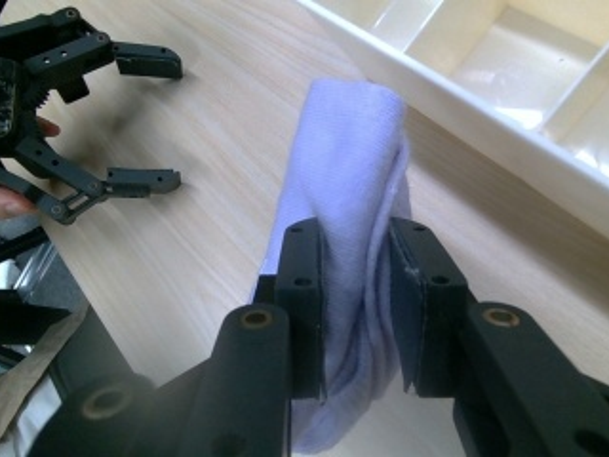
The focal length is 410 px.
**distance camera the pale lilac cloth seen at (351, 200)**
~0.100 m.

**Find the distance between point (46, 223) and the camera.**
~0.325 m.

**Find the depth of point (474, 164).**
~0.182 m.

